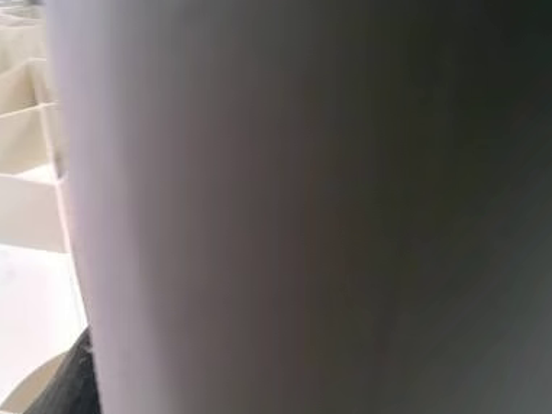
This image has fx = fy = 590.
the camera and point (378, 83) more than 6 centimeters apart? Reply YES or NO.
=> NO
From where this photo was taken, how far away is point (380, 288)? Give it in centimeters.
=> 5 centimeters
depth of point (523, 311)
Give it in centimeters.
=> 5 centimeters
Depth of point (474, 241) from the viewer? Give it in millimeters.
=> 49 millimeters
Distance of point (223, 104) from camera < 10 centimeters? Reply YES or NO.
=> YES
